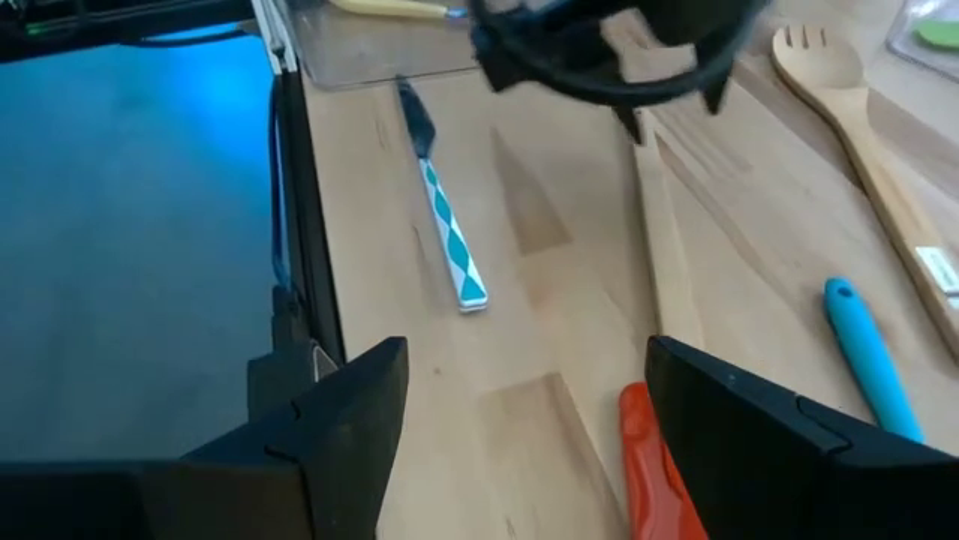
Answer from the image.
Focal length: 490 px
> Give the horizontal direction the pale wooden utensil handle @ (654, 210) has to move in to be centred in the image.
[A] left [B] right
A
> To get to the pale wooden utensil handle @ (654, 210) in this view, which way must the teal-and-white handle @ (448, 240) slide, left or right?
[A] left [B] right
B
